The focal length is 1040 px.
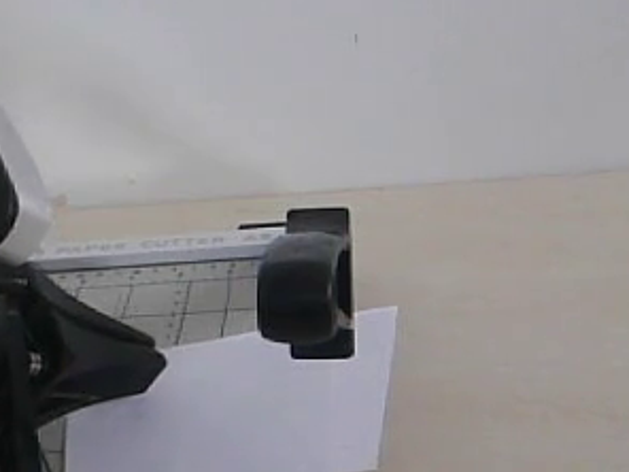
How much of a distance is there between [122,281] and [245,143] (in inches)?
7.27

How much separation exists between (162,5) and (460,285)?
0.249 meters

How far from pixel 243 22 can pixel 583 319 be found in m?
0.271

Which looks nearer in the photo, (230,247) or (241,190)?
(230,247)

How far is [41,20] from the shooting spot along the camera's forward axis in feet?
2.132

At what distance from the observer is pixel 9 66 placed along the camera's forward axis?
66.6 cm

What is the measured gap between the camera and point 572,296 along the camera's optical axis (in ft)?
1.832

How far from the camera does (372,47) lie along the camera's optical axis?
2.138 feet

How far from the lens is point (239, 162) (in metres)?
0.694

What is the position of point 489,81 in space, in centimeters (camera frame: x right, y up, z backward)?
(10.6, 9.4, -66.1)

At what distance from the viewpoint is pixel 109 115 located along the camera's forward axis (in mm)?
680

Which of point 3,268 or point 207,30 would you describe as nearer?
point 3,268

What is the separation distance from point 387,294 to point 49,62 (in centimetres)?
26.8

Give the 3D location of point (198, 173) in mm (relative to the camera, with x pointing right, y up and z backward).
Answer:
(-77, 42, -698)

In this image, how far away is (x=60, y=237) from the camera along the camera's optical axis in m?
0.675

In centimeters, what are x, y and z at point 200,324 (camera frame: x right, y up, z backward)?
(-5.3, -4.1, -48.7)

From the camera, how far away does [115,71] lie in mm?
665

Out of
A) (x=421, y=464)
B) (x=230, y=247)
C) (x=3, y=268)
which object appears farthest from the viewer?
(x=230, y=247)

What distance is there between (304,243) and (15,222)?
0.285ft

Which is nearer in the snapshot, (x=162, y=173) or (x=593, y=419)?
(x=593, y=419)

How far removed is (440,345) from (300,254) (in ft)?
0.957

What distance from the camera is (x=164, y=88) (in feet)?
2.196

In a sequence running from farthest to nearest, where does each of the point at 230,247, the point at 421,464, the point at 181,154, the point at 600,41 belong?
1. the point at 181,154
2. the point at 600,41
3. the point at 230,247
4. the point at 421,464
